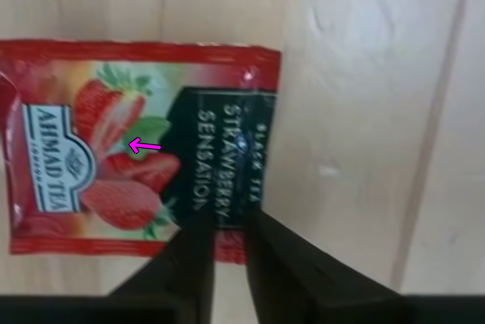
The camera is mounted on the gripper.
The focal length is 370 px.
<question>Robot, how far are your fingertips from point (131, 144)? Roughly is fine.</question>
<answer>Estimated at 4 cm.</answer>
